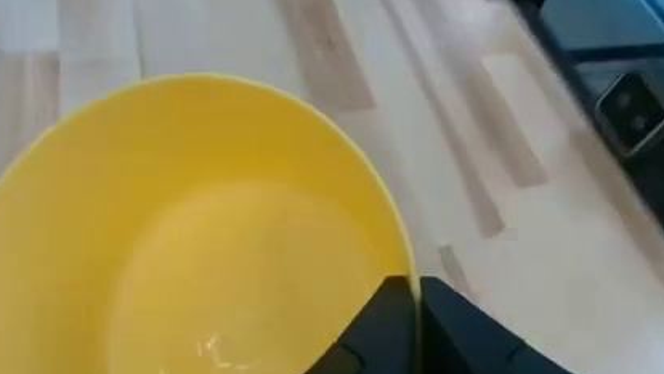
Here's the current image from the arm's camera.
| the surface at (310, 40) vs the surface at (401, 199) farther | the surface at (310, 40) |
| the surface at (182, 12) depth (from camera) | 35.3 centimeters |
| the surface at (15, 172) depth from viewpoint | 13.0 centimeters |
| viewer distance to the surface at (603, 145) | 32.7 centimeters |
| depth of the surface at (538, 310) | 25.4 centimeters |
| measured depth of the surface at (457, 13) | 38.9 centimeters |
